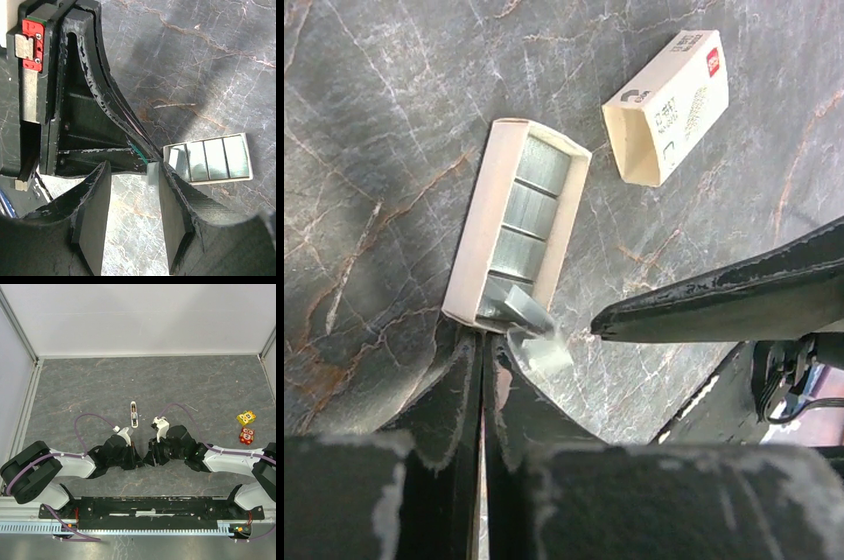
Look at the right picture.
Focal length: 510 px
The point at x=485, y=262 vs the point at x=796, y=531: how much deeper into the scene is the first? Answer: 99 millimetres
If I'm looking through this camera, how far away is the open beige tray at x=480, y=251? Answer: 132 millimetres
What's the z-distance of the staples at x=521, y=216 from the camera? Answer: 141 millimetres
